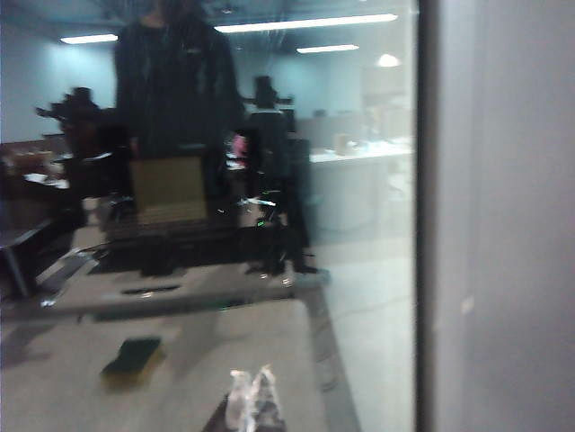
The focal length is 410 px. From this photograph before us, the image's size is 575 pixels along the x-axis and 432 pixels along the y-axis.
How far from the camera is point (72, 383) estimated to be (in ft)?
2.31

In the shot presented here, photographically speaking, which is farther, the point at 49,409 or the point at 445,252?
the point at 49,409

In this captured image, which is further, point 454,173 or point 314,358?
point 314,358

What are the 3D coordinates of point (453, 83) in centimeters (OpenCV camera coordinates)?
(14.1, -11.5, 36.1)

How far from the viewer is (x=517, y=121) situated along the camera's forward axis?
37.2cm

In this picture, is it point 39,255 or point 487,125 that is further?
point 39,255

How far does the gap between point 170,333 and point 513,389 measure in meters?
0.63

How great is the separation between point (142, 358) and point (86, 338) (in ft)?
0.62

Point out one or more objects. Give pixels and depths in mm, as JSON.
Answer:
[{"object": "table", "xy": [215, 351], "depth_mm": 767}, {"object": "sponge", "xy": [134, 355], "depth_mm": 755}]

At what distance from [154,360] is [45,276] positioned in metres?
0.54

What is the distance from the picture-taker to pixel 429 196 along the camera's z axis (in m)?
0.40

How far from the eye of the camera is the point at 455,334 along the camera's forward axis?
1.402 feet

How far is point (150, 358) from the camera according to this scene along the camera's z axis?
0.75 meters

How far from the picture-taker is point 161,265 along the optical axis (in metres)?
1.09

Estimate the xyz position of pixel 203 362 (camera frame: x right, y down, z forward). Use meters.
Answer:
(-0.160, 0.265, 0.738)

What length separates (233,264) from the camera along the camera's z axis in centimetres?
111.7

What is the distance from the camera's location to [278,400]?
0.62 m

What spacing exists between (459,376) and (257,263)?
28.34 inches
